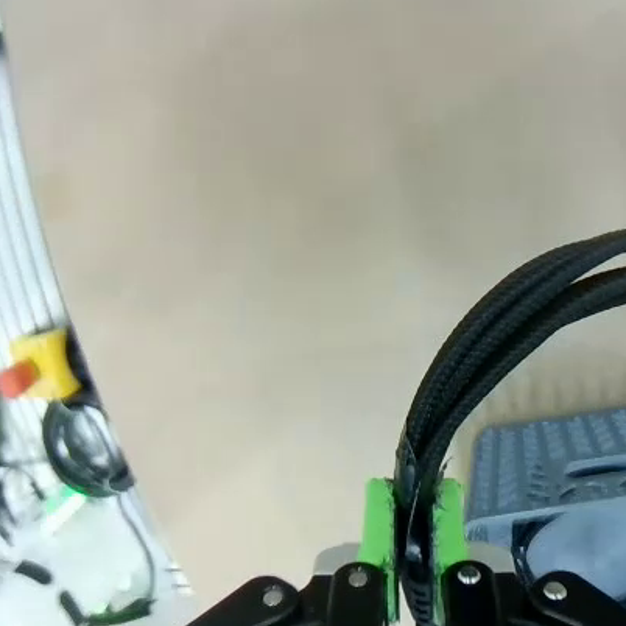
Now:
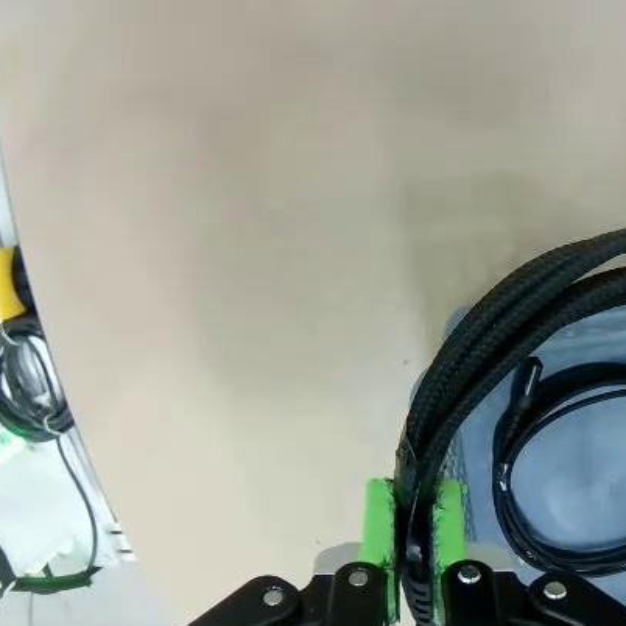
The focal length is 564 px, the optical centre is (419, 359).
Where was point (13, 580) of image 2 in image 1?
[82, 621]
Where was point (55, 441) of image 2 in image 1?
[115, 497]
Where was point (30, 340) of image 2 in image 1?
[86, 409]
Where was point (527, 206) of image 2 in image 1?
hidden
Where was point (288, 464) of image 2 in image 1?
[338, 540]
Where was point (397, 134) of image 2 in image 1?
[427, 282]
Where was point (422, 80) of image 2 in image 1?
[448, 233]
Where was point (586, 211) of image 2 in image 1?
[590, 344]
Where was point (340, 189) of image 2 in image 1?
[378, 328]
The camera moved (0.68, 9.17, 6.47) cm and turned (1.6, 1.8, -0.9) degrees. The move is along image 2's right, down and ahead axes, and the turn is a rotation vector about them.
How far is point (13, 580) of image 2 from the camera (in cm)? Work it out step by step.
Same point in image 1: (82, 621)
Lens distortion: too large to triangulate
Depth ≈ 46.6 cm
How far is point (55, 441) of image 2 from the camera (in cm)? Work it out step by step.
Same point in image 1: (115, 497)
Lens distortion: too large to triangulate
Depth ≈ 54.7 cm
